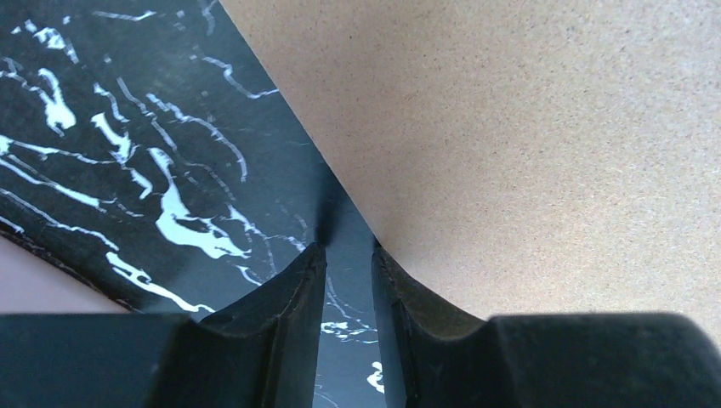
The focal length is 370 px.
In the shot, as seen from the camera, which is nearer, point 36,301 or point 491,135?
point 491,135

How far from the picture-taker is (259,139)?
11.9 cm

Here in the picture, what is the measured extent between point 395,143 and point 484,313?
3.85 inches

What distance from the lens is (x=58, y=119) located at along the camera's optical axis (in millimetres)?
123

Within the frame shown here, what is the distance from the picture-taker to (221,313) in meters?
0.079

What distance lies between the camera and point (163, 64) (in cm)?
10.6

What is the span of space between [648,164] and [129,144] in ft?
0.554

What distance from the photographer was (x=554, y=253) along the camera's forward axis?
5.45 inches

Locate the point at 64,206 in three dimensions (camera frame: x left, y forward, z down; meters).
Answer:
(0.121, 0.152, 0.000)

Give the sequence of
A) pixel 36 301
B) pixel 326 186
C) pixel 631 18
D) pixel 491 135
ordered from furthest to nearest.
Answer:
pixel 36 301 → pixel 326 186 → pixel 491 135 → pixel 631 18

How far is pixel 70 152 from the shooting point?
5.22 inches

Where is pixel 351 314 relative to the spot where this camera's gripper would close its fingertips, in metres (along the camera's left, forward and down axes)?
(-0.001, 0.031, 0.035)

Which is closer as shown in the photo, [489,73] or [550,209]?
[489,73]

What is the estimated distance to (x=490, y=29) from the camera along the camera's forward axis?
0.091 meters

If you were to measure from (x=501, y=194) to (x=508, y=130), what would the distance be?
2.4 centimetres

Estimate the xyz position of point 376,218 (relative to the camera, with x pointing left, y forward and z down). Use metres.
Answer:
(-0.008, 0.136, 0.004)

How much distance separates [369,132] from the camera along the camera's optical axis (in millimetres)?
113

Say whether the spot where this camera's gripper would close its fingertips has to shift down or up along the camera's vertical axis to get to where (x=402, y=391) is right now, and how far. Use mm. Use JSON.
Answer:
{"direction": "down", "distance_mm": 17}

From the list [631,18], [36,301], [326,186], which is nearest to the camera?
[631,18]

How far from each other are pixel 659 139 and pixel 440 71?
0.223 feet

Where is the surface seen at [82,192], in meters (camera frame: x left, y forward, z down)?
(0.109, 0.145, -0.006)

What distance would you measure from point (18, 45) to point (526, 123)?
15.1cm

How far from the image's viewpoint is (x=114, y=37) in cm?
10.3

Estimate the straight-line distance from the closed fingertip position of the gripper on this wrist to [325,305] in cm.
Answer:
4.2

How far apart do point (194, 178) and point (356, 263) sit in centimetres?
7.2

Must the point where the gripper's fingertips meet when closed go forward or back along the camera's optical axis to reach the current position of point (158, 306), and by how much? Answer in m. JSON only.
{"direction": "forward", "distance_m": 0.047}

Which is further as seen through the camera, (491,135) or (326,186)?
(326,186)
